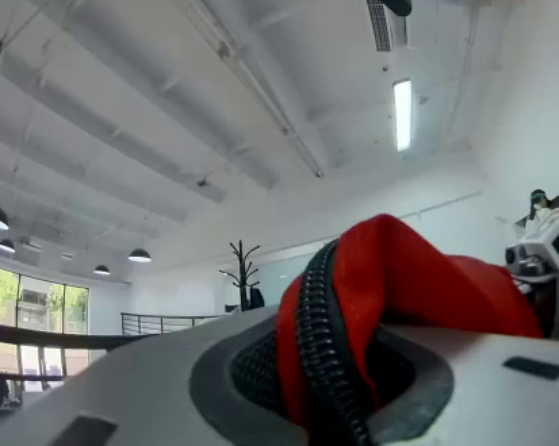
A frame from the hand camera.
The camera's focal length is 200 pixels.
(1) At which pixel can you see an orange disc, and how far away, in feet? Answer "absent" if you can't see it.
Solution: absent
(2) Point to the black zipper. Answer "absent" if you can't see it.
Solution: (x=330, y=373)
